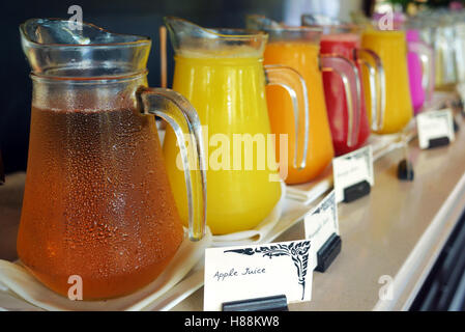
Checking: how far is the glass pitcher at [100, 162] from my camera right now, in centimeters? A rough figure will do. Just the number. 63
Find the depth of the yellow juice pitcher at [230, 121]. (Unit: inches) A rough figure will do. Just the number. 30
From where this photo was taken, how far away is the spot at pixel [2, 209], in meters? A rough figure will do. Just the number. 0.86
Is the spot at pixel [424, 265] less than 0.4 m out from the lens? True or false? false
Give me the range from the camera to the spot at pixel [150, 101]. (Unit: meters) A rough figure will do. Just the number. 0.64
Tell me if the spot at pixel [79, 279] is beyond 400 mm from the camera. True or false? true
